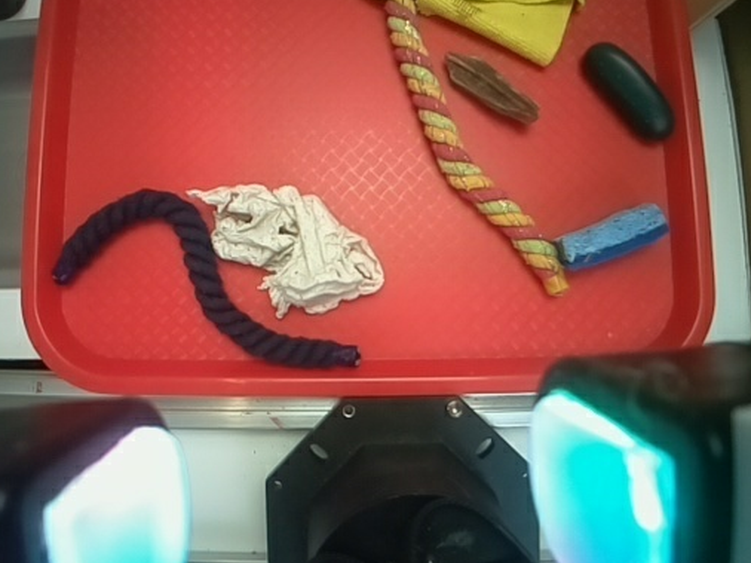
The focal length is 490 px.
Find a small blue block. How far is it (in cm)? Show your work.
Position in the image: (610, 236)
Edges: (605, 219), (621, 257)
Span in pixels = √((621 − 605)² + (257 − 219)²) = 41 px
True span ≈ 2.4 cm
Depth = focal length × true span / span in pixels = 490 × 2.4 / 41 = 28.7 cm
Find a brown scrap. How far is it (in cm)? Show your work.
Position in the image: (492, 89)
Edges: (446, 58), (536, 118)
Span in pixels = √((536 − 446)² + (118 − 58)²) = 108 px
True span ≈ 6.4 cm
Depth = focal length × true span / span in pixels = 490 × 6.4 / 108 = 29.0 cm
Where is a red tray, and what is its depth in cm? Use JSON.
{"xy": [178, 28], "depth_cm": 29.4}
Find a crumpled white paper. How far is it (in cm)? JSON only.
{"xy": [297, 250], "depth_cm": 26.8}
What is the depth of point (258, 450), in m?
0.281
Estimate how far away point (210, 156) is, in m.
0.287
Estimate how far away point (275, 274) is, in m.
0.277
